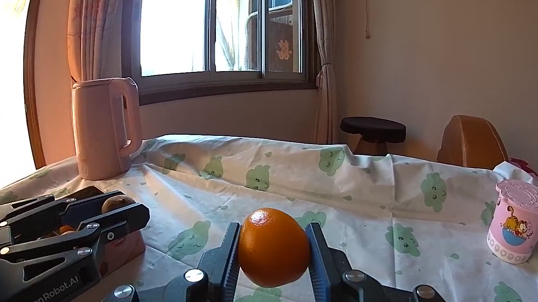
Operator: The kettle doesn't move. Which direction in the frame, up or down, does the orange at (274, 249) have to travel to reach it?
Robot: up
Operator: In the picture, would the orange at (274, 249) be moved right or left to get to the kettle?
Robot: left
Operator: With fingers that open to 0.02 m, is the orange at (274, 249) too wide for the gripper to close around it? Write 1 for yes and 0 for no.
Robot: 1
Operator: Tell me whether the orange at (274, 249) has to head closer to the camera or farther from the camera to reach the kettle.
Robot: farther
